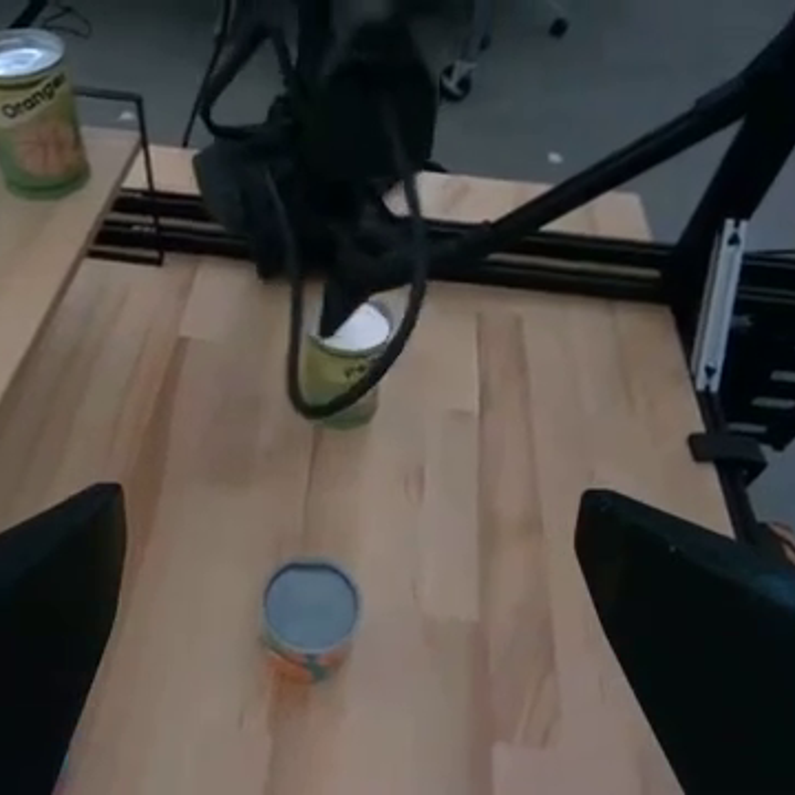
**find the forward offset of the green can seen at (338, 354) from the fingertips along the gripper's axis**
about 0.402 meters

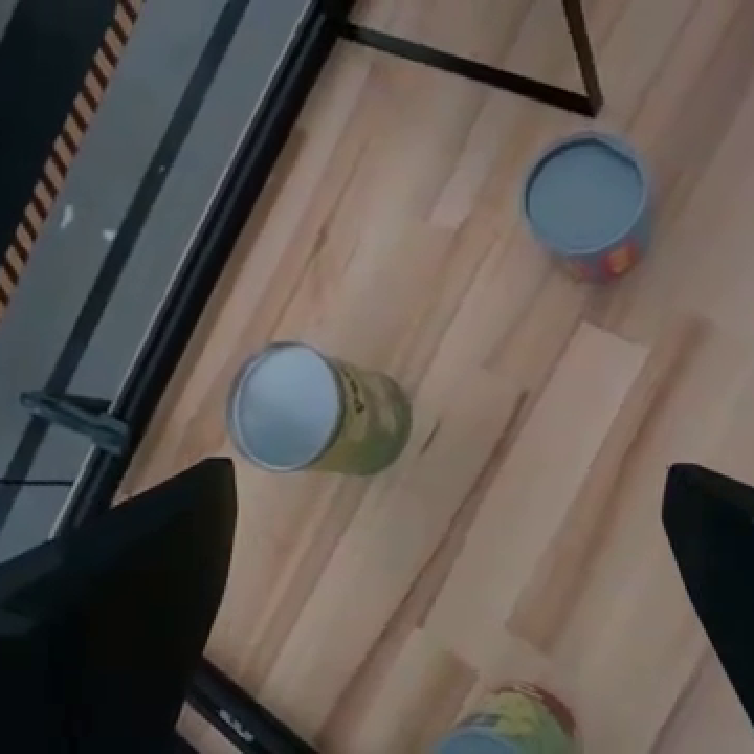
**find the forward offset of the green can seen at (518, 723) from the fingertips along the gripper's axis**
about 0.148 meters

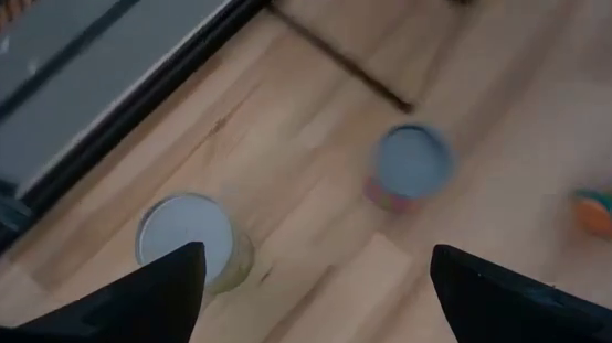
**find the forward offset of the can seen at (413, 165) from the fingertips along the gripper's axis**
about 0.190 meters

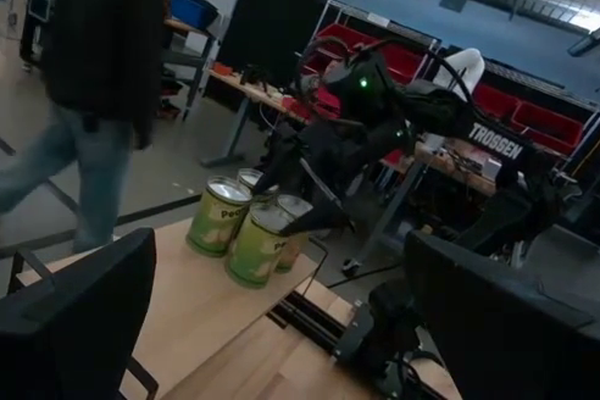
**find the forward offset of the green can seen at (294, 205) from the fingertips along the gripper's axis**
about 0.406 meters

